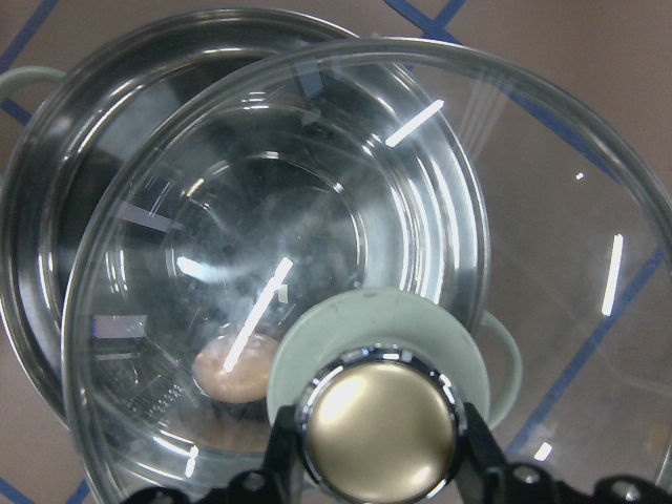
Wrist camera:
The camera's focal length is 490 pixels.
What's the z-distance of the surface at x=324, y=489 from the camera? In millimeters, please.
Roughly 134 mm from the viewpoint.

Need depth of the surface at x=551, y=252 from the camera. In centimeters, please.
The depth is 37.5 cm.

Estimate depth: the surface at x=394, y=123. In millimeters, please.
About 226 mm.

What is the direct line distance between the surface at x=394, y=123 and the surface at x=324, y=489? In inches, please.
Around 6.2 in.

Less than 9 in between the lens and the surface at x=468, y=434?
Yep

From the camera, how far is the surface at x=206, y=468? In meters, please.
The camera is 0.223 m from the surface at x=206, y=468.

